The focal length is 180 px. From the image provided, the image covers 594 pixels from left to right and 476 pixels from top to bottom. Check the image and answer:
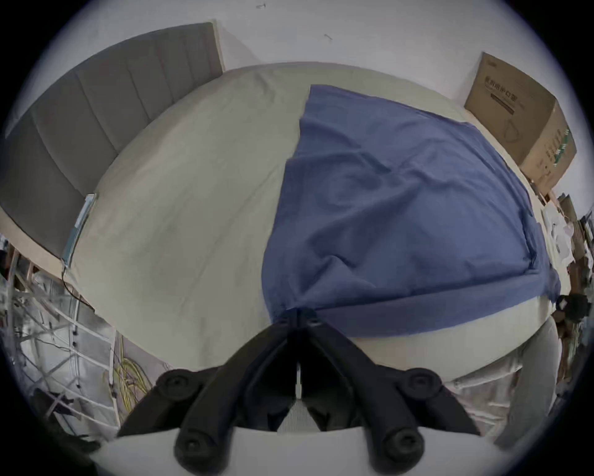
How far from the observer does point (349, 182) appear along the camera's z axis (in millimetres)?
177

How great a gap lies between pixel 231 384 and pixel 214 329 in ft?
0.281

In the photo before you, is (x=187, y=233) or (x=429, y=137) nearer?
(x=187, y=233)

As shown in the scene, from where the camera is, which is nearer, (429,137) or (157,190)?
(157,190)

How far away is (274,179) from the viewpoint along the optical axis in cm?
18.0

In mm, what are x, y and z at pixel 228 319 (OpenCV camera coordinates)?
(-53, 62, 119)

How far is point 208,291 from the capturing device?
0.422 feet

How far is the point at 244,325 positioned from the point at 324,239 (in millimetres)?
95

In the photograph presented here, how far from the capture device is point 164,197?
6.97 inches

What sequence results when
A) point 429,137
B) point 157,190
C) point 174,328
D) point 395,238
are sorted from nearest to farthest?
point 174,328, point 395,238, point 157,190, point 429,137

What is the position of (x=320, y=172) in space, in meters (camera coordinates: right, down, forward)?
(0.025, -0.074, 0.186)

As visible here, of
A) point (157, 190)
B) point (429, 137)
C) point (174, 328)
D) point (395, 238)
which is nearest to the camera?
point (174, 328)

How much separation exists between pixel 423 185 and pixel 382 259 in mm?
119

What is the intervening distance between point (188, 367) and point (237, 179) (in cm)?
19.0

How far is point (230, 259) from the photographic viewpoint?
141 mm

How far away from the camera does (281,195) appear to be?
0.563ft

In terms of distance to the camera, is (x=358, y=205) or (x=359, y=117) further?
(x=359, y=117)

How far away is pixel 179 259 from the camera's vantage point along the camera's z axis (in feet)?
0.463

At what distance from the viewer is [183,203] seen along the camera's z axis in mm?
171

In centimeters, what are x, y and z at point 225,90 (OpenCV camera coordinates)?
(-21.0, -43.4, 36.9)

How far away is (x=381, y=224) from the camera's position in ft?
0.515

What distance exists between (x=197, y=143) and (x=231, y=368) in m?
0.299

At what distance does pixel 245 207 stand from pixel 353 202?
0.345 ft
